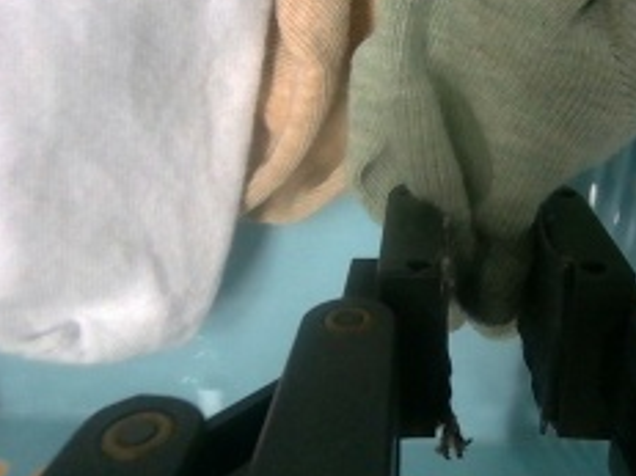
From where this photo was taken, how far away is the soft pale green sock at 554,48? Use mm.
Approximately 72 mm.

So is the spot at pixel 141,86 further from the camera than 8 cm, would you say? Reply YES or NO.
YES

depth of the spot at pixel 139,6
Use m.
Somewhere near 0.10 m.

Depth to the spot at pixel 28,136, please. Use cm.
Somewhere near 11 cm.

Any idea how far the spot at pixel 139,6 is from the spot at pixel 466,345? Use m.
It comes to 0.11 m.

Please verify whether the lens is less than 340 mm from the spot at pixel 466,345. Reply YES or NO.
YES

